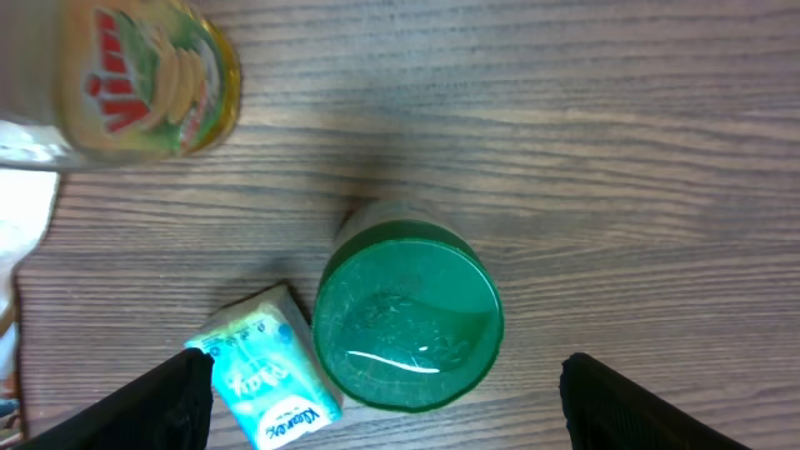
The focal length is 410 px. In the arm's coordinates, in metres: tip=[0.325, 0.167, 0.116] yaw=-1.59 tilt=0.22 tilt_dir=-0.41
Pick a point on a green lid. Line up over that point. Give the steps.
Green lid: at (409, 311)
Going straight down, the gripper lands at: (387, 310)
Error right in the image ~ 0.006 m
Error up in the image ~ -0.001 m
Image right, in the arm's axes = (cos(yaw), sin(yaw)) = (cos(-1.59), sin(-1.59)) = (-0.019, -1.000)
Image up, in the arm's axes = (-sin(yaw), cos(yaw)) = (1.000, -0.019)
Move = error right * image right + error up * image up = 0.006 * (-0.019, -1.000) + (-0.001) * (1.000, -0.019) = (-0.001, -0.006) m
Goal = tip + move = (0.325, 0.167) + (-0.001, -0.006) = (0.324, 0.161) m
Distance to move = sqrt((-0.001)**2 + (-0.006)**2) = 0.006 m
Lined up before moving (within 0.02 m)? 0.006 < 0.02, so yes
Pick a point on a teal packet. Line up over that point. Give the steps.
Teal packet: at (281, 398)
Going straight down, the gripper lands at: (387, 310)
Error right in the image ~ -0.050 m
Error up in the image ~ -0.076 m
Image right, in the arm's axes = (cos(yaw), sin(yaw)) = (cos(-1.59), sin(-1.59)) = (-0.019, -1.000)
Image up, in the arm's axes = (-sin(yaw), cos(yaw)) = (1.000, -0.019)
Move = error right * image right + error up * image up = -0.050 * (-0.019, -1.000) + (-0.076) * (1.000, -0.019) = (-0.075, 0.051) m
Goal = tip + move = (0.325, 0.167) + (-0.075, 0.051) = (0.250, 0.218) m
Distance to move = sqrt((-0.075)**2 + 0.051**2) = 0.091 m
Lined up before moving (within 0.02 m)? 0.091 >= 0.02, so no
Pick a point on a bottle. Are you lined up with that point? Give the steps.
Bottle: at (120, 76)
Going straight down, the gripper lands at: (387, 310)
Error right in the image ~ -0.070 m
Error up in the image ~ 0.069 m
Image right, in the arm's axes = (cos(yaw), sin(yaw)) = (cos(-1.59), sin(-1.59)) = (-0.019, -1.000)
Image up, in the arm's axes = (-sin(yaw), cos(yaw)) = (1.000, -0.019)
Move = error right * image right + error up * image up = -0.070 * (-0.019, -1.000) + 0.069 * (1.000, -0.019) = (0.070, 0.069) m
Goal = tip + move = (0.325, 0.167) + (0.070, 0.069) = (0.395, 0.236) m
Distance to move = sqrt(0.070**2 + 0.069**2) = 0.098 m
Lined up (within 0.02 m)? 0.098 >= 0.02, so no
